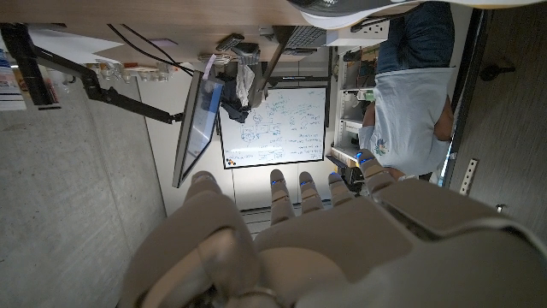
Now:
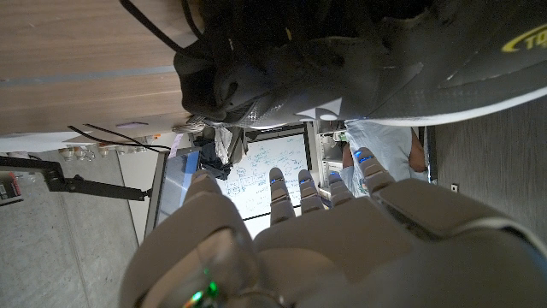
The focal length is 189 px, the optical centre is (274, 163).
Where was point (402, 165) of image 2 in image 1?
[426, 131]
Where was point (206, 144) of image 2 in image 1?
[227, 81]
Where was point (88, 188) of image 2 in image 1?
[122, 102]
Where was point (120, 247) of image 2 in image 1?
[142, 172]
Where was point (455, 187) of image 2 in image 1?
[474, 163]
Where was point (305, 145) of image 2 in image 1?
[326, 100]
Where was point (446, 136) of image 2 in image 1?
[482, 108]
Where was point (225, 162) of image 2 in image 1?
[244, 104]
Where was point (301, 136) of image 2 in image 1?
[323, 90]
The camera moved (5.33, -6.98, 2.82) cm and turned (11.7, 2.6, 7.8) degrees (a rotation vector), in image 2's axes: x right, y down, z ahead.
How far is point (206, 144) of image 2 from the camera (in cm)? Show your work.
Match in image 1: (227, 81)
Lens distortion: small, but non-square pixels can throw off triangulation
Depth by eye ≈ 145.4 cm
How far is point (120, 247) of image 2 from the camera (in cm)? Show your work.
Match in image 1: (142, 172)
Lens distortion: small, but non-square pixels can throw off triangulation
Depth by eye ≈ 179.2 cm
